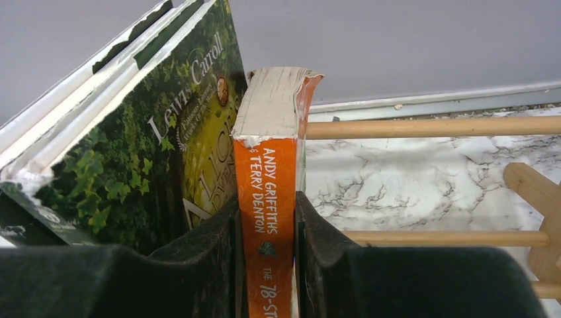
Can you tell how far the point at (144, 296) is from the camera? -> Roughly 1.6 inches.
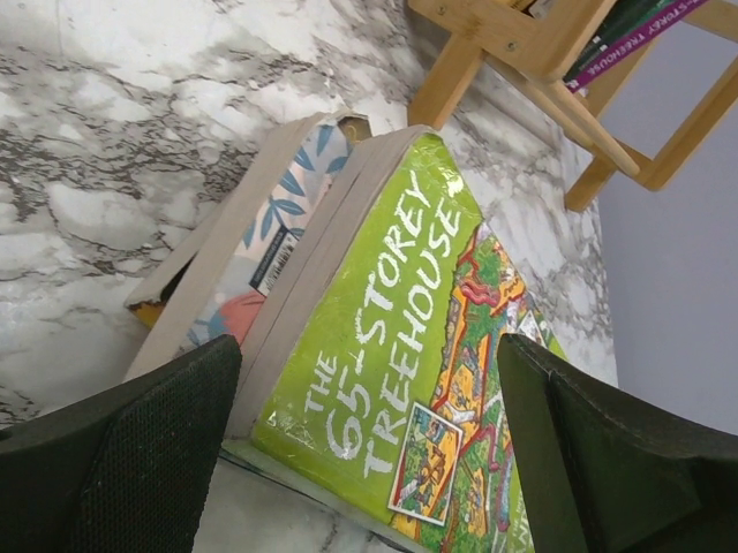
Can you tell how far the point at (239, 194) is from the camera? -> Roughly 7.6 inches.
